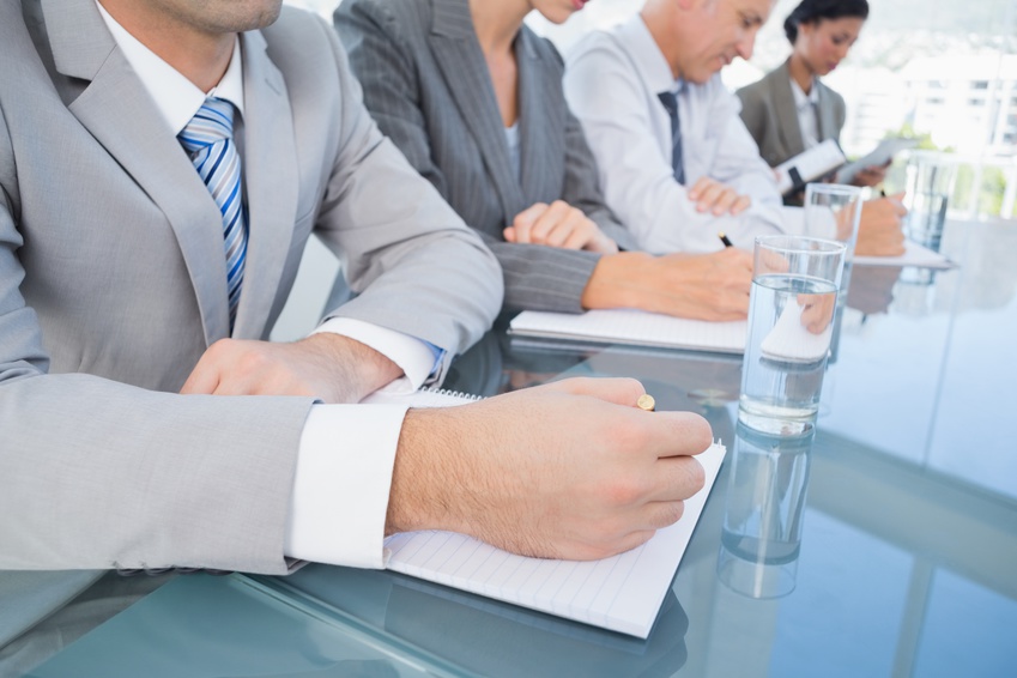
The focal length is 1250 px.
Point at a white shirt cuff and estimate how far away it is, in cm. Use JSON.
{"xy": [344, 484], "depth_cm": 70.3}
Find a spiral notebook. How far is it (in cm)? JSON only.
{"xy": [551, 579], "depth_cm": 68.1}
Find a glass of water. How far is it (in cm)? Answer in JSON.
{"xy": [788, 331], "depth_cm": 86.3}
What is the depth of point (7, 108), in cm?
83.6
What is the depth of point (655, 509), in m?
0.703
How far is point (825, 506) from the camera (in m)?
0.774
